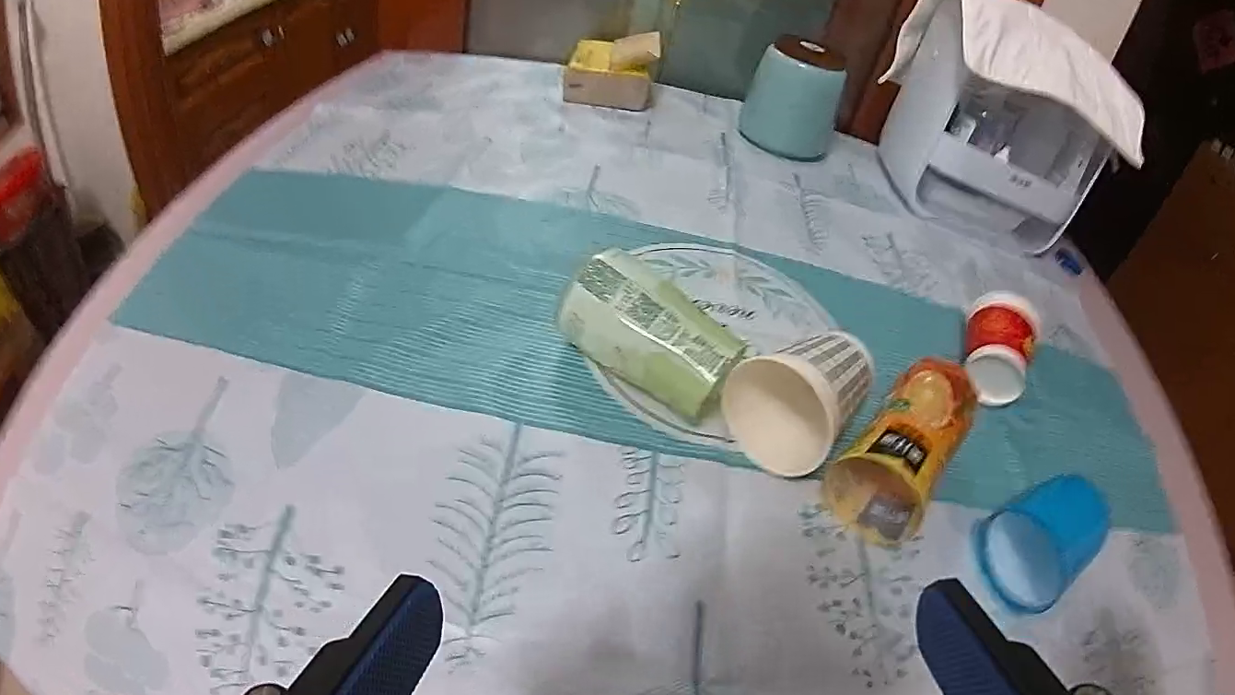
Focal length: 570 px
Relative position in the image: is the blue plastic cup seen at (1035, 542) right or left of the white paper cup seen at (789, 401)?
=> right
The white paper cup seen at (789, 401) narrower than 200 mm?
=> yes
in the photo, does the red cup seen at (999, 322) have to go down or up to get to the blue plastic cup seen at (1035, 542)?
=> down
